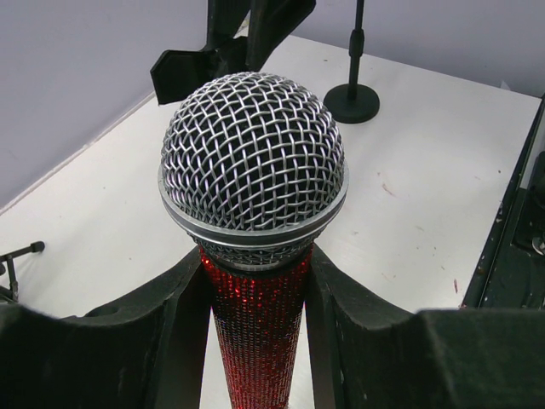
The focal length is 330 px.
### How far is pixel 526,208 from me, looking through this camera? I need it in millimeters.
485 mm.

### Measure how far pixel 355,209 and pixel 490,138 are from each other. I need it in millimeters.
286 mm.

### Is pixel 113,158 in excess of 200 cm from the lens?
No.

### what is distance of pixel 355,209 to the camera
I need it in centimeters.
52.0 cm.

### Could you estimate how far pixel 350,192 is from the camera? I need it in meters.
0.540 m.

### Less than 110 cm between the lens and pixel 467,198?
Yes.

